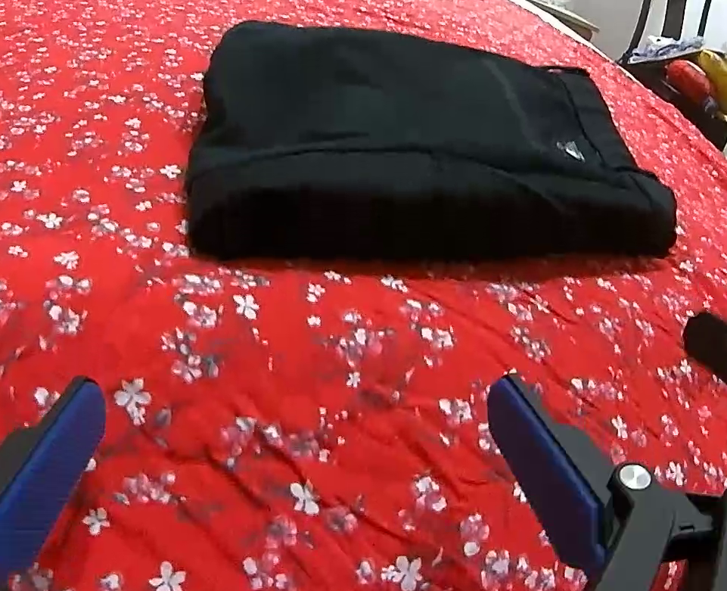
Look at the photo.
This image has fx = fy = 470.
1. What's the distance from my viewpoint to the spot at pixel (594, 293)?
[A] 2 inches
[B] 9 inches
[C] 1 inch
[D] 4 inches
[B]
2. hey which is further back, the spot at pixel (668, 132) or the spot at pixel (191, 256)
[A] the spot at pixel (191, 256)
[B] the spot at pixel (668, 132)
[B]
3. depth check: the spot at pixel (442, 360) vs the spot at pixel (136, 538), which is farther
[A] the spot at pixel (136, 538)
[B] the spot at pixel (442, 360)
[B]
4. Now determine: the spot at pixel (485, 101) or the spot at pixel (176, 9), which is farther from the camera?
[A] the spot at pixel (176, 9)
[B] the spot at pixel (485, 101)
[A]
5. How far is the spot at pixel (442, 360) from the spot at pixel (176, 9)?
[A] 29 inches
[B] 20 inches
[B]
6. Using depth, how far is the spot at pixel (594, 293) from the spot at pixel (136, 538)?
[A] 5 inches
[B] 3 inches
[C] 15 inches
[D] 9 inches
[D]
7. how far is the spot at pixel (191, 256) from the spot at pixel (485, 101) in real life
[A] 9 inches
[B] 15 inches
[C] 25 inches
[D] 5 inches
[A]
